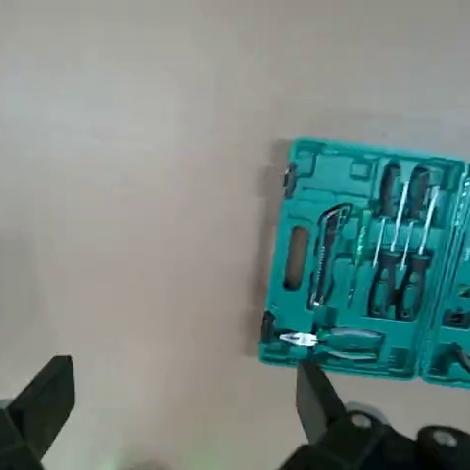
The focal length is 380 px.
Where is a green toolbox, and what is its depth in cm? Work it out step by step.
Pixel: (395, 279)
Opposite edges: (388, 377), (415, 153)
Size in the image = sqrt((415 - 388)**2 + (377 - 153)**2) = 226 px
Actual size ~ 35.1 cm
Depth = focal length * actual size / size in the image = 380 * 35.1 / 226 = 59.0 cm
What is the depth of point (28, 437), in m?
0.11
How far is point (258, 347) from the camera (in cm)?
63.1
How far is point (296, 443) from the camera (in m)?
0.66
